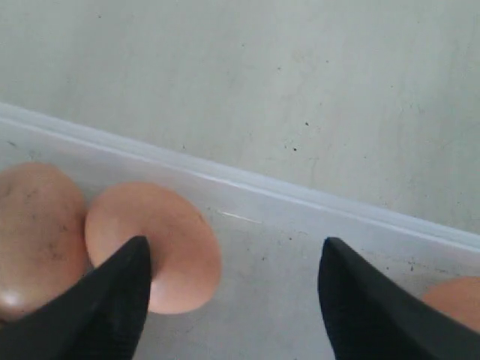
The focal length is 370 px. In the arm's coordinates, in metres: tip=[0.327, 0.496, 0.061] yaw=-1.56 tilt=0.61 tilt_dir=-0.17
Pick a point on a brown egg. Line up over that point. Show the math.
Brown egg: at (166, 244)
Spot straight below the gripper: (227, 261)
Error right in the image ~ -0.024 m
Error up in the image ~ 0.006 m
Image right, in the arm's axes = (cos(yaw), sin(yaw)) = (cos(-1.56), sin(-1.56)) = (0.011, -1.000)
Image up, in the arm's axes = (-sin(yaw), cos(yaw)) = (1.000, 0.011)
Move = error right * image right + error up * image up = -0.024 * (0.011, -1.000) + 0.006 * (1.000, 0.011) = (0.006, 0.024) m
Target = tip + move = (0.327, 0.496) + (0.006, 0.024) = (0.333, 0.520) m
Distance to move = sqrt(0.006**2 + 0.024**2) = 0.025 m
Lined up before moving (within 0.02 m)? 0.025 >= 0.02, so no
